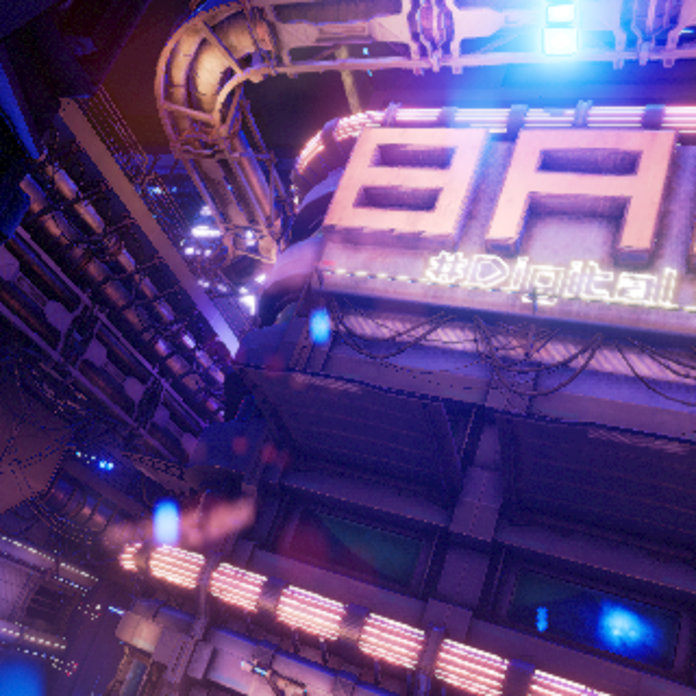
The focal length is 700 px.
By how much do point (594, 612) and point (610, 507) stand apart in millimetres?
2404

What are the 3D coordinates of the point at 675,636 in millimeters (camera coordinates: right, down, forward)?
(6115, 5553, 13758)

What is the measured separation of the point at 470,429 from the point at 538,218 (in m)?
5.23

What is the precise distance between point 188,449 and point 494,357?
17337 millimetres

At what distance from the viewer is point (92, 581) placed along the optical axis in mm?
43621

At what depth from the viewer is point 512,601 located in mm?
14654

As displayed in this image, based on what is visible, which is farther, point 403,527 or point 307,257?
point 307,257

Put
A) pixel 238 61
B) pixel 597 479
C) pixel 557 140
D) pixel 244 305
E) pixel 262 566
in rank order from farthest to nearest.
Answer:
pixel 244 305 → pixel 238 61 → pixel 557 140 → pixel 262 566 → pixel 597 479

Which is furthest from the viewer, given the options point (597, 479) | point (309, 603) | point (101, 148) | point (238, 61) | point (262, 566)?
point (238, 61)

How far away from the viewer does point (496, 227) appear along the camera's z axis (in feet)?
55.0

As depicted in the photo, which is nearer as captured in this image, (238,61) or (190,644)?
(190,644)

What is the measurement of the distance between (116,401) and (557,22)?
22.7 metres

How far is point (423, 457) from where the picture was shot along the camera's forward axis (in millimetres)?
14462

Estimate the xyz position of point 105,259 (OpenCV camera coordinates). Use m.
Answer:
(-8.05, -2.83, 22.32)

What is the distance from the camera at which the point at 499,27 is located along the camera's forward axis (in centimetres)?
1882

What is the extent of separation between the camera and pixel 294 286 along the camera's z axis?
2029cm

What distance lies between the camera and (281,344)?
60.1 ft

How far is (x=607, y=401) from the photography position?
51.8 ft

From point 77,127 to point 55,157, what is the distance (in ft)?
3.36

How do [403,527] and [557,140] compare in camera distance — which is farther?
[557,140]

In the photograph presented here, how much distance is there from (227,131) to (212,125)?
1.03 metres

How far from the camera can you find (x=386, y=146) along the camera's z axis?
749 inches

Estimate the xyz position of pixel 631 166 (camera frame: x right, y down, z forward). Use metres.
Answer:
(6.26, -4.00, 17.32)
